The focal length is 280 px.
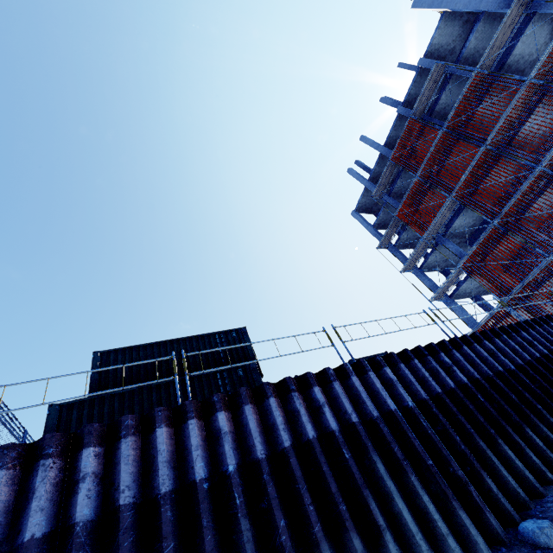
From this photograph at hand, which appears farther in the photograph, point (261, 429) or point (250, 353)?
point (250, 353)

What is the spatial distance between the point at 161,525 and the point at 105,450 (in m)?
1.40

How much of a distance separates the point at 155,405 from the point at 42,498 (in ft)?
15.7

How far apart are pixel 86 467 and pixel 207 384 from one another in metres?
5.28

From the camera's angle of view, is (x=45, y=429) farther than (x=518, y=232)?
No

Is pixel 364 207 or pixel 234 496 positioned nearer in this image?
pixel 234 496

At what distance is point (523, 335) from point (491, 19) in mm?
27182

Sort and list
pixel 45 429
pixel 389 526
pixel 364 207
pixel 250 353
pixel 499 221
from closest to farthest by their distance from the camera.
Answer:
pixel 389 526, pixel 45 429, pixel 250 353, pixel 499 221, pixel 364 207

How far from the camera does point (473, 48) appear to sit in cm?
2292

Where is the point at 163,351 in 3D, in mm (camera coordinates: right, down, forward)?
(-4578, 3035, 11227)

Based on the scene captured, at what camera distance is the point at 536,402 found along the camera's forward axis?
22.6 feet

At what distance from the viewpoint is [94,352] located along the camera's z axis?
34.7 ft

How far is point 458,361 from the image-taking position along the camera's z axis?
743cm

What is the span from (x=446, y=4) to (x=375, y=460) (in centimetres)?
3485

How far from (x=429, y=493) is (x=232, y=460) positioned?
3544mm

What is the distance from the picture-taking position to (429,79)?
2372 cm

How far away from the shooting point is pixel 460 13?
80.4 ft

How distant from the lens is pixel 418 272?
27703mm

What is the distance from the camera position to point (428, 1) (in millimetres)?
25047

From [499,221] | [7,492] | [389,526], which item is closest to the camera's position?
[7,492]

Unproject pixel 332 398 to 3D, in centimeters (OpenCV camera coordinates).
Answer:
(117, 257, 581)

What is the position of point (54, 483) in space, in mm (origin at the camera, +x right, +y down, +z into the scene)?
(-3066, 2852, 3811)

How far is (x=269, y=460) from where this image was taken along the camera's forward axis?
15.2ft
